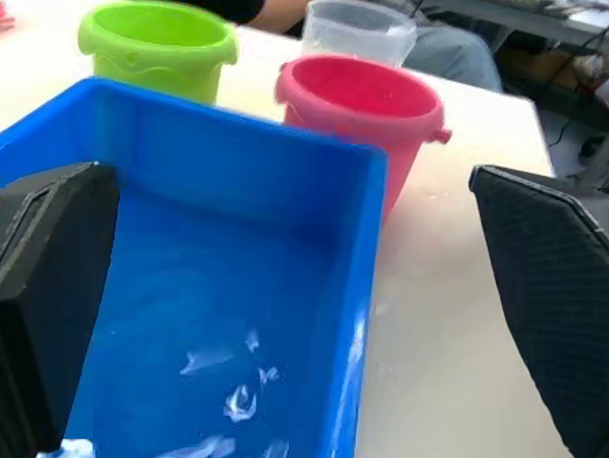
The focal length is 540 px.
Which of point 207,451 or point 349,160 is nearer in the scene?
point 207,451

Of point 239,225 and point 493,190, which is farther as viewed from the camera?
point 239,225

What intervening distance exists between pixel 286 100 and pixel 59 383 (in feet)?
0.964

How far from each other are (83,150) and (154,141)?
4.4 cm

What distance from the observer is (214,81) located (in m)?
0.389

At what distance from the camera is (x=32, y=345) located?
0.059 meters

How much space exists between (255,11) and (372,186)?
28.53 inches

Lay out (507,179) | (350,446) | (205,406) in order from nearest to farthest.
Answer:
(507,179), (350,446), (205,406)

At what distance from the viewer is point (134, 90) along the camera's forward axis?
1.046 feet

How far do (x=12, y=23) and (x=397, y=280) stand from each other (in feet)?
1.719

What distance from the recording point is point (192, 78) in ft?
1.197

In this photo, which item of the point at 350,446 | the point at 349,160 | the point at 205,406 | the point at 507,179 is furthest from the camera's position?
the point at 349,160

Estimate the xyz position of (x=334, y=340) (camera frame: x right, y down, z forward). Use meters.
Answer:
(0.011, 0.040, 0.199)

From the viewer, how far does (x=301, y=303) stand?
11.57 inches

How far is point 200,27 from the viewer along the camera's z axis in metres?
0.420

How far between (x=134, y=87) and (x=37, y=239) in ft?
0.928

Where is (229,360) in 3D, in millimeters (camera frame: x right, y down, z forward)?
(-35, 61, 250)

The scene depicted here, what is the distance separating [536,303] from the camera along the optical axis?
8.1cm

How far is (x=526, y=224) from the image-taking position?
0.083 metres

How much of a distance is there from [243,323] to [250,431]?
0.059 metres

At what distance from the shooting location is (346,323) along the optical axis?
0.202m

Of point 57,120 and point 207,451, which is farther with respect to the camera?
point 57,120

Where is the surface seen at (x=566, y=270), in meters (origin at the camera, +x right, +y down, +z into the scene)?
(0.035, 0.005, 0.074)
